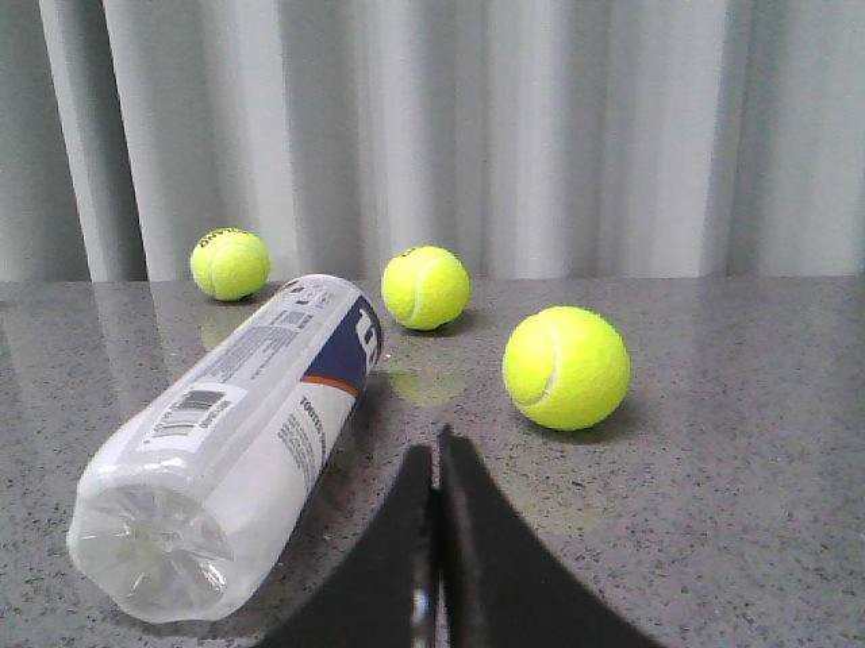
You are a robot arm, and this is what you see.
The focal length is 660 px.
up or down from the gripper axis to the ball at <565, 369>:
Down.
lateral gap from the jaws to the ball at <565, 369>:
6 centimeters to the right.
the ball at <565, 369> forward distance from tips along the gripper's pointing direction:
20 centimeters.
